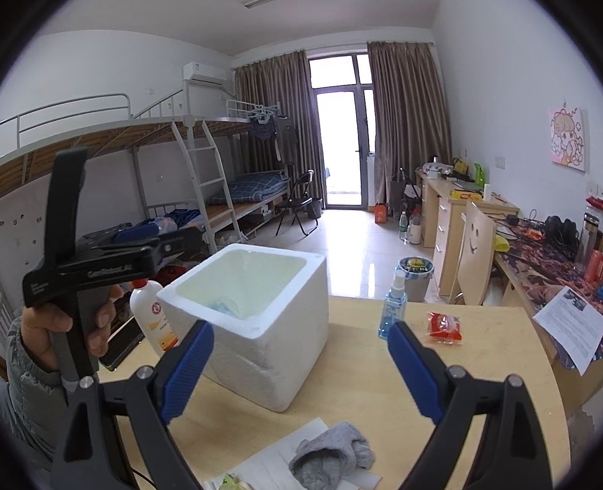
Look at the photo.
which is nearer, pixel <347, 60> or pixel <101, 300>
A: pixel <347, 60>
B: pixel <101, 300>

B

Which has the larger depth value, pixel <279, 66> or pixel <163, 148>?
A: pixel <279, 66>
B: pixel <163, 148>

A

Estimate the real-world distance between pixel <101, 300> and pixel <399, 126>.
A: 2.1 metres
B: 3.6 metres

B

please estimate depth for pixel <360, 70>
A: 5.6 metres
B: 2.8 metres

B

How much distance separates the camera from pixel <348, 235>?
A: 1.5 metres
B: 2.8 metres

B

